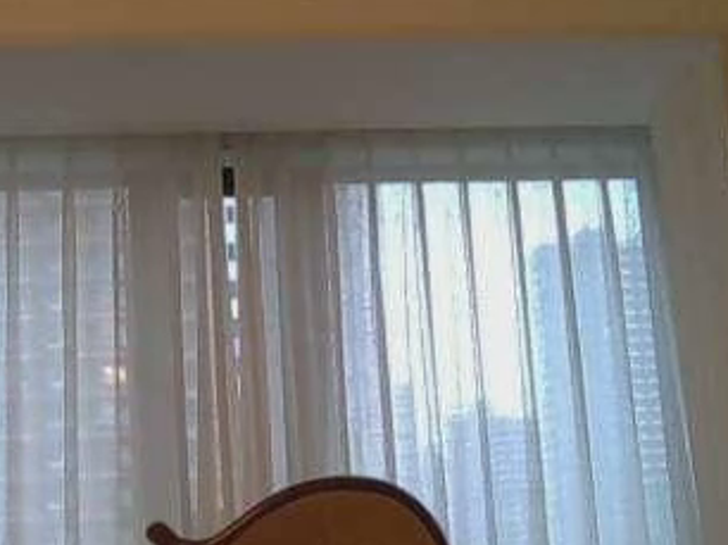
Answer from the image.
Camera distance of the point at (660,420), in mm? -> Around 3394 millimetres.
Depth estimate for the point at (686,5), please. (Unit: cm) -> Around 272.8 centimetres.
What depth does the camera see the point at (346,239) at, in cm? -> Around 340.1 centimetres.
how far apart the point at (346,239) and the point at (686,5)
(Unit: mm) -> Around 1297 millimetres.
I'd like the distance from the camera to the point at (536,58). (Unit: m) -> Around 2.773 metres.
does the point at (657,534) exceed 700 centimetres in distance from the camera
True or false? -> False.
